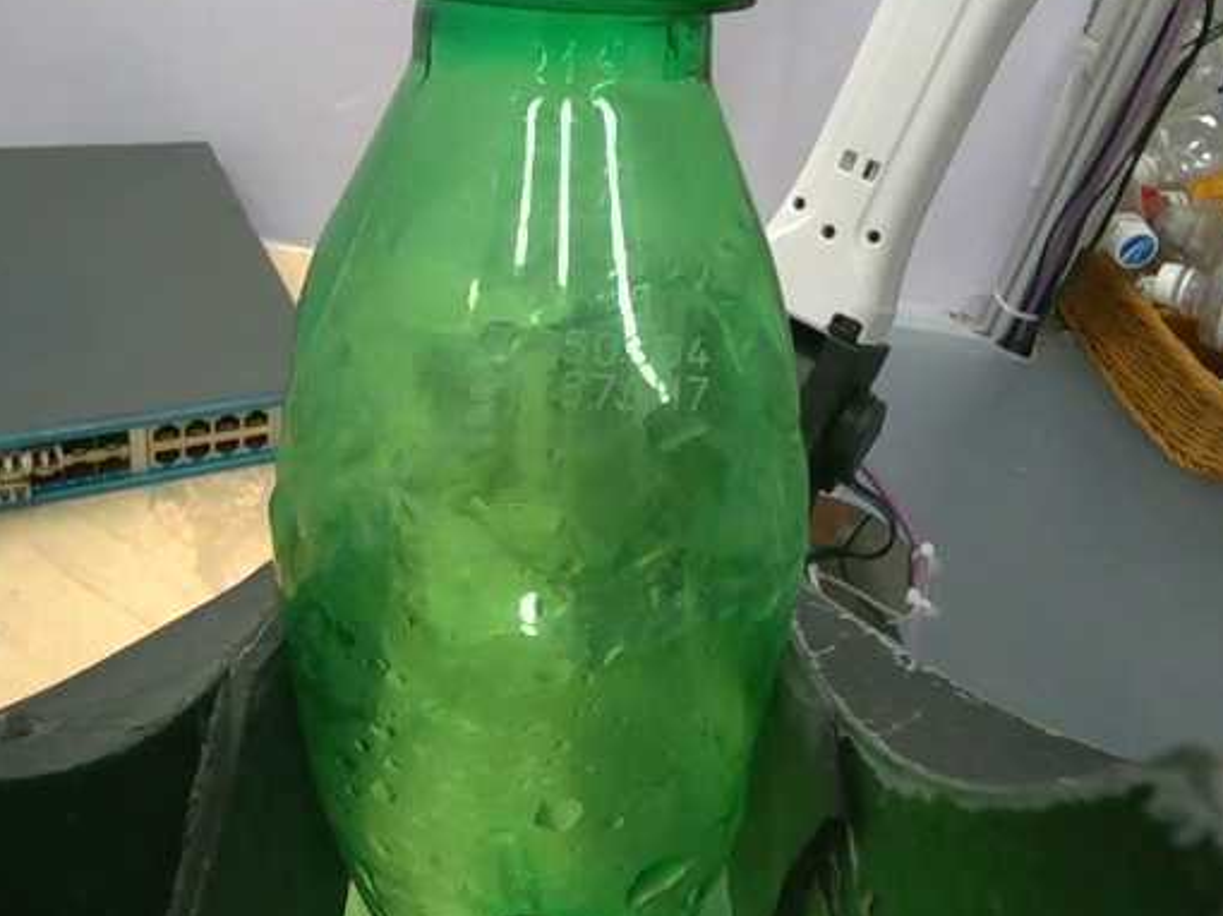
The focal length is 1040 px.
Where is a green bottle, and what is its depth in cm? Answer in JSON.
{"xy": [538, 502], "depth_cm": 8.2}
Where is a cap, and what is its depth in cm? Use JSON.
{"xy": [1125, 243], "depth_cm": 73.9}
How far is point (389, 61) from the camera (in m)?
0.69
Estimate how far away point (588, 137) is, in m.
0.08
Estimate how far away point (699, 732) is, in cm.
9.1
